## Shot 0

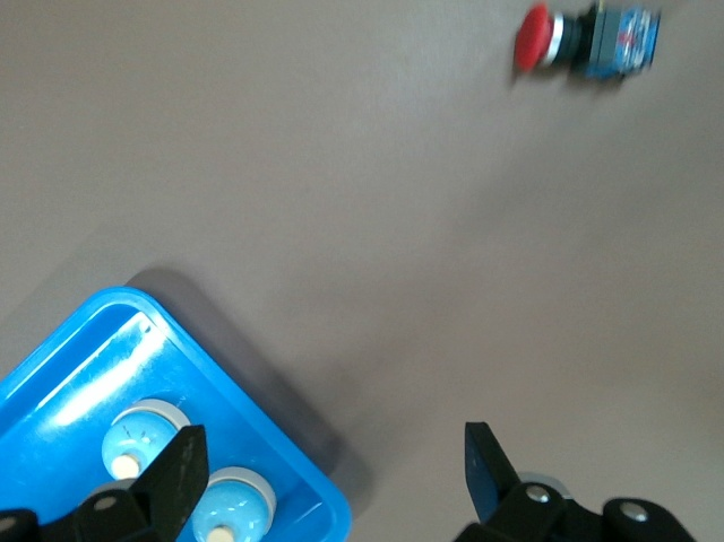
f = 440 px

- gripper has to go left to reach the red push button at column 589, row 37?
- no
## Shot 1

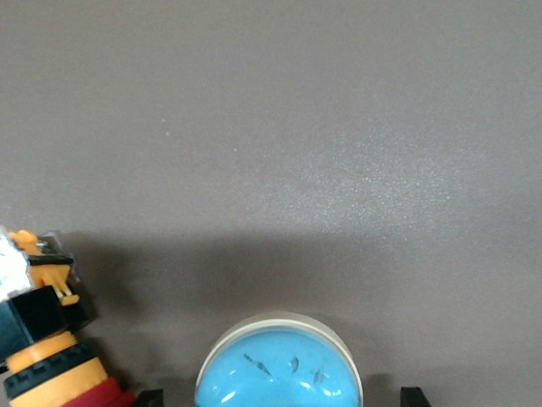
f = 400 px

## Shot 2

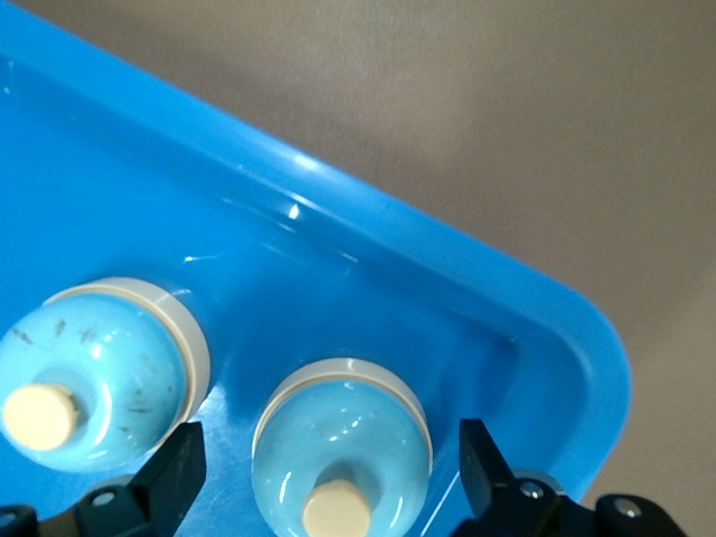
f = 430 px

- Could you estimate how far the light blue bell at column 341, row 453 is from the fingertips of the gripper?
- 3.6 centimetres
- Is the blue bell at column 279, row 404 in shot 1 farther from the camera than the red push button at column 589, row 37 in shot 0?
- no
